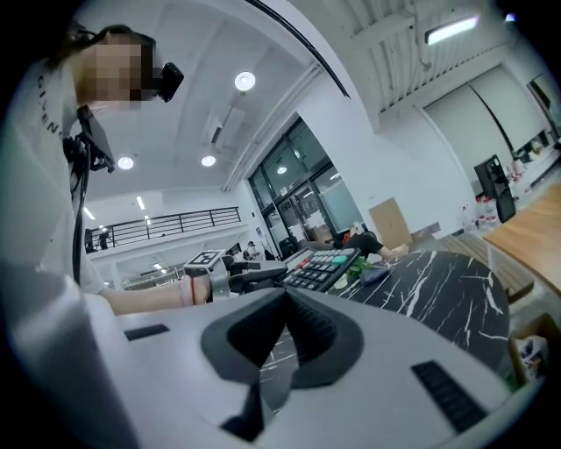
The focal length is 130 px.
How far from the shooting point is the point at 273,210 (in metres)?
5.098

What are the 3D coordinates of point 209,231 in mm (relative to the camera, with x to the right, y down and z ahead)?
(-3032, 358, 4920)

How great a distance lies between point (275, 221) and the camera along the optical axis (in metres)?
5.114

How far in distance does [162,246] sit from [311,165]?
19.255 feet

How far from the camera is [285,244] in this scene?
4404 mm

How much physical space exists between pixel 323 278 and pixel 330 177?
3.763m

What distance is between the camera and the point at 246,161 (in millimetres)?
4976

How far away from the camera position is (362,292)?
460mm

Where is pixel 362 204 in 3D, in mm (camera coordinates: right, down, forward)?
(1776, -416, 2733)

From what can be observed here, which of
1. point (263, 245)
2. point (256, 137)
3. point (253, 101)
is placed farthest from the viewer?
point (263, 245)

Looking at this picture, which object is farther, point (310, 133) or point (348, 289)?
point (310, 133)

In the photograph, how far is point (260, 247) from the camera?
493.0 centimetres

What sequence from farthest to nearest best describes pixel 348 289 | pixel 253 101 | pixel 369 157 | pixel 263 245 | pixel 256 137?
pixel 263 245
pixel 256 137
pixel 253 101
pixel 369 157
pixel 348 289

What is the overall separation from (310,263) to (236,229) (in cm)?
585.7

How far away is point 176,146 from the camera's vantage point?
10.978ft

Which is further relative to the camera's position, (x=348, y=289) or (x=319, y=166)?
(x=319, y=166)

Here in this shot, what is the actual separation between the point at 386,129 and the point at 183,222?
680.8 cm

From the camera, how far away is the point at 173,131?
287.4 cm

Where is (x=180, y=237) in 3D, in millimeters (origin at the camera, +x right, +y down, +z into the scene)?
(-3886, 528, 4189)

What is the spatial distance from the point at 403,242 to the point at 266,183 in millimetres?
4757

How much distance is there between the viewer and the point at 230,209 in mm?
5864

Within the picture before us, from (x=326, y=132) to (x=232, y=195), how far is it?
5.003 meters

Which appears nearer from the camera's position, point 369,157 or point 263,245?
point 369,157
